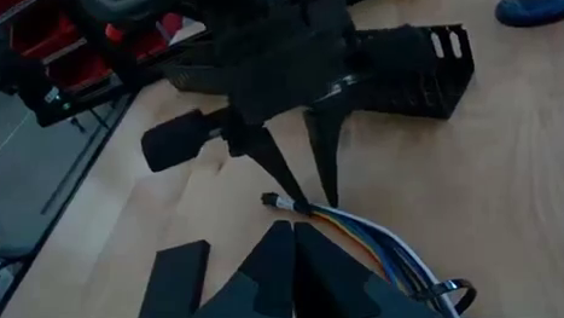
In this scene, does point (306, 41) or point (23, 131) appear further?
point (23, 131)

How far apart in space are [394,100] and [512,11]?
12.8cm

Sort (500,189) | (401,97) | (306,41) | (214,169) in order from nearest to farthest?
(306,41) → (500,189) → (401,97) → (214,169)

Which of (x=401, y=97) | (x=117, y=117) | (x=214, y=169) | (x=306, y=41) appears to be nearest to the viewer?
(x=306, y=41)

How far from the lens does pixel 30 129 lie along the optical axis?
3.807 meters

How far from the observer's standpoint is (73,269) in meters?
0.394

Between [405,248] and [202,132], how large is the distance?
0.477 ft

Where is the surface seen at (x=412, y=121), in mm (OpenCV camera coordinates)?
(103, -30, 321)

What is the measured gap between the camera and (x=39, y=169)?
303.6cm

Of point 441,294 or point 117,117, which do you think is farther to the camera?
point 117,117

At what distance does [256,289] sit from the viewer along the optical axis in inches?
2.63

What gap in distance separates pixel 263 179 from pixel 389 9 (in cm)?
25.6

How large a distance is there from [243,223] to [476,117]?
195 millimetres

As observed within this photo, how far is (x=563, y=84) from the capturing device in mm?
281

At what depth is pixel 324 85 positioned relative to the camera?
213 millimetres

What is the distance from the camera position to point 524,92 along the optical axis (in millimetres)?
291

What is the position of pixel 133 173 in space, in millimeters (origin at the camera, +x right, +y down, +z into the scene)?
(-185, 18, 476)

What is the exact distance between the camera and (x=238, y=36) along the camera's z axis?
22.4 cm

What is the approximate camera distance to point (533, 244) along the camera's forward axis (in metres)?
0.216

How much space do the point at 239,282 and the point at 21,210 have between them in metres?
3.207

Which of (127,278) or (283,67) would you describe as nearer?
(283,67)

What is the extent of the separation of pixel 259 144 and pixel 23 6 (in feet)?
8.796

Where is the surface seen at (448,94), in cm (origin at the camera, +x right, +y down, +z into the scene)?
(12.5, -4.8, 30.7)
